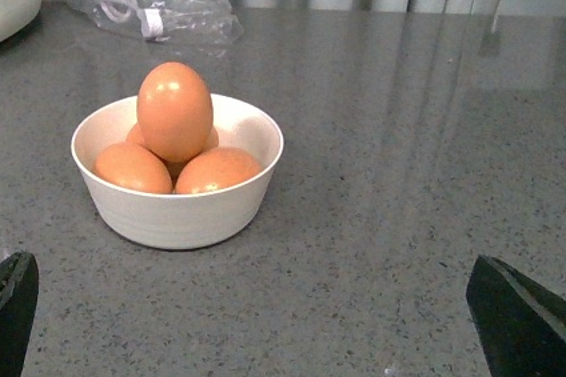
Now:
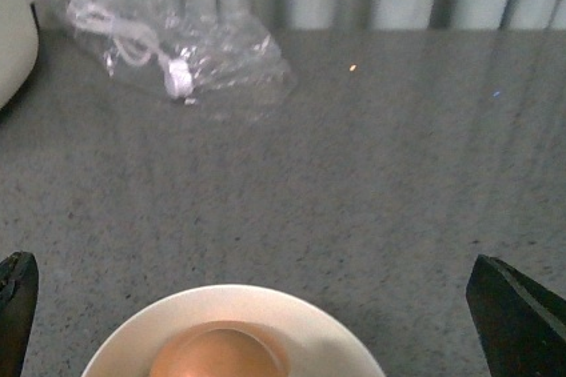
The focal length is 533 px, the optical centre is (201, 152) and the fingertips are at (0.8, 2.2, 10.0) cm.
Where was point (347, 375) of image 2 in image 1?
[254, 131]
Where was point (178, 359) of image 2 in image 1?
[144, 83]
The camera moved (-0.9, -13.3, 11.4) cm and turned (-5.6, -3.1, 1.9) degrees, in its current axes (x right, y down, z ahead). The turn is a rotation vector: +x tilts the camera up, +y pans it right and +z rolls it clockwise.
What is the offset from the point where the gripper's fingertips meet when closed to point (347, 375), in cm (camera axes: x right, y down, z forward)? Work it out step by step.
Match in image 1: (254, 131)
Lens distortion: small
Corrected for the turn = (254, 131) rotated by (5.6, 3.1, -1.9) degrees = (282, 76)
Disparity in y = 76 − 375 = -299 px
Pixels from centre = 76 − 152 = -76 px
Depth = (focal length × move down − pixels from centre × move ahead) / disparity = (533 × (-13.3) − (-76) × 11.4) / (-299) = (-7088.9 − (-866.4)) / (-299) = -6222.5 / (-299) = 20.8 cm
Right of the camera = (x − centre x) × depth / focal length = (347 − 201) × 20.8 / 533 = 5.7 cm
Down from the camera = (y − centre y) × depth / focal length = (375 − 152) × 20.8 / 533 = 8.7 cm
From the fingertips = (right, down, depth) − fingertips = (5.7, 8.7, 20.8) − (0.8, 2.2, 10.0) = (4.9, 6.5, 10.8) cm
If I closed now, would that point be between the fingertips? no
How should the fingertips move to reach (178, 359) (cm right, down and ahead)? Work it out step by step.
Match in image 1: (144, 83)
Lens distortion: small
Corrected for the turn = (144, 83) rotated by (5.6, 3.1, -1.9) degrees = (169, 31)
Disparity in y = 31 − 359 = -328 px
Pixels from centre = 31 − 152 = -121 px
Depth = (focal length × move down − pixels from centre × move ahead) / disparity = (533 × (-13.3) − (-121) × 11.4) / (-328) = (-7088.9 − (-1379.4)) / (-328) = -5709.5 / (-328) = 17.4 cm
Right of the camera = (x − centre x) × depth / focal length = (178 − 201) × 17.4 / 533 = -0.8 cm
Down from the camera = (y − centre y) × depth / focal length = (359 − 152) × 17.4 / 533 = 6.8 cm
From the fingertips = (right, down, depth) − fingertips = (-0.8, 6.8, 17.4) − (0.8, 2.2, 10.0) = (-1.6, 4.6, 7.4) cm
If I closed now, would that point be between the fingertips? no
